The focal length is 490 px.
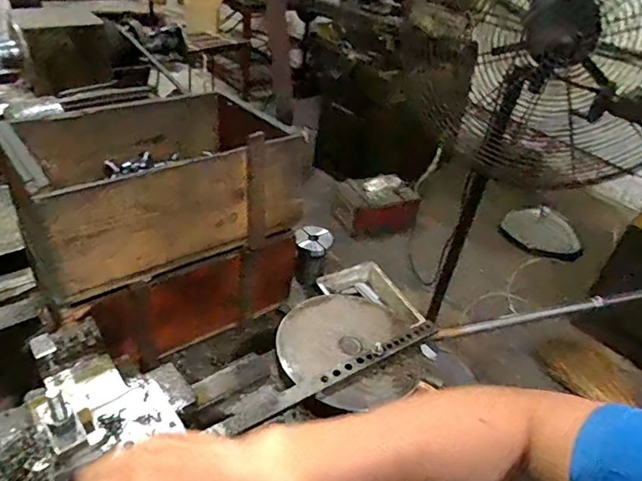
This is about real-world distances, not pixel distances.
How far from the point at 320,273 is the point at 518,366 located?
114.8cm

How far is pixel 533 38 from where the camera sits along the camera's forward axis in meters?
1.020

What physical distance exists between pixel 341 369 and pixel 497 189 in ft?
7.393

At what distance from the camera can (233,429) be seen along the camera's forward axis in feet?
1.692

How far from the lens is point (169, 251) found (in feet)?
2.107

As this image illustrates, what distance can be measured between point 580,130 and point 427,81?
687 mm

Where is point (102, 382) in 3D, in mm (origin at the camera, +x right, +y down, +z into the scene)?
(-240, 156, 537)

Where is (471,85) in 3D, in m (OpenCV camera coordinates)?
(0.644, -0.664, 2.106)

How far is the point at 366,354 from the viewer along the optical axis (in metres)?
0.618

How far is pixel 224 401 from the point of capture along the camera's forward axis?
23.46 inches

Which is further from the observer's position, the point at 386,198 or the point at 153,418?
the point at 386,198

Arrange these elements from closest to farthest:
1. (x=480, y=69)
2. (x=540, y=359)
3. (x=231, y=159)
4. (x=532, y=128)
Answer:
1. (x=231, y=159)
2. (x=540, y=359)
3. (x=480, y=69)
4. (x=532, y=128)

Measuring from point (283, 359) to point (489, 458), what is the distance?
32.1cm

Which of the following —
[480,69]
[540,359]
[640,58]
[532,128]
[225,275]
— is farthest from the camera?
[532,128]

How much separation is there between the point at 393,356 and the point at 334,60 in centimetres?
229.8

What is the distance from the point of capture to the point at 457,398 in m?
0.371

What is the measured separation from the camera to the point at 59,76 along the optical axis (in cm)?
116.3

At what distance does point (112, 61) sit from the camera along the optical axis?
4.016 feet

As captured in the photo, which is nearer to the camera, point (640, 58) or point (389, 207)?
point (640, 58)

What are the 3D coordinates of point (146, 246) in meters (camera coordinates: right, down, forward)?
(-0.220, 0.007, 0.617)

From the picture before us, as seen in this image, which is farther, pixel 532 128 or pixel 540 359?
pixel 532 128

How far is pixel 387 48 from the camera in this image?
2191 mm

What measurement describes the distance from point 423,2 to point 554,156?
3.155ft
